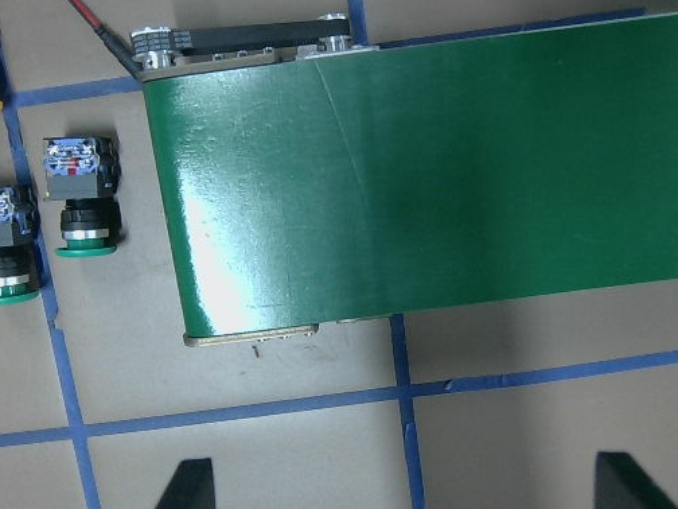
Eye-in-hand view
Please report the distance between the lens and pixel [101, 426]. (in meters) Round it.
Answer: 0.46m
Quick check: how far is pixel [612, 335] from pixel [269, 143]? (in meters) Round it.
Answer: 0.28m
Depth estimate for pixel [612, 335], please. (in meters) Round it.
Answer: 0.44m
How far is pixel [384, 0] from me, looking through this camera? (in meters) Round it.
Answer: 0.40m
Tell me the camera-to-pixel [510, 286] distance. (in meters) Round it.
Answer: 0.36m
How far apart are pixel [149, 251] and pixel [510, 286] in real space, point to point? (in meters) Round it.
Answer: 0.24m
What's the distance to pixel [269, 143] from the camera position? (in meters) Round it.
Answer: 0.35m
